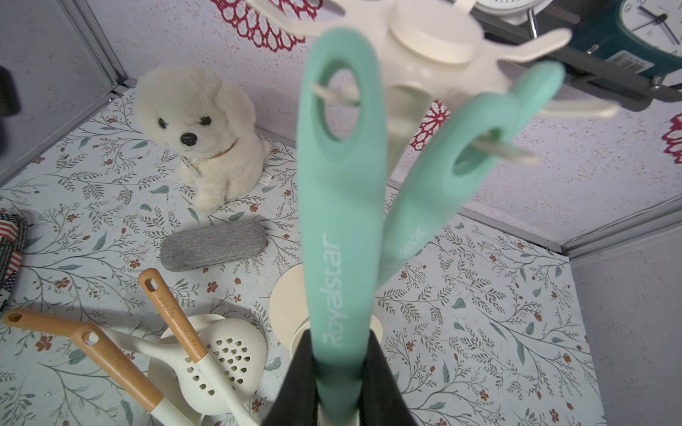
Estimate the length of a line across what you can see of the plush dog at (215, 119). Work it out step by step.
Physical size: about 12.5 cm
Edge pixels: (172, 149), (248, 98)
Size in the image = sqrt((248 - 172)^2 + (149 - 98)^2) = 92 px
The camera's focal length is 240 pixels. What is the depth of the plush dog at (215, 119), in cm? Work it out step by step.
Depth = focal length * physical size / size in the image = 240 * 12.5 / 92 = 32.6 cm
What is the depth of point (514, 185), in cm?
52.8
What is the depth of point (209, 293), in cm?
39.2
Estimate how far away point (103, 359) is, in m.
0.27
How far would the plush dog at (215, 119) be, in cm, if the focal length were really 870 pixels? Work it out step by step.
Depth = focal length * physical size / size in the image = 870 * 12.5 / 92 = 118.2 cm
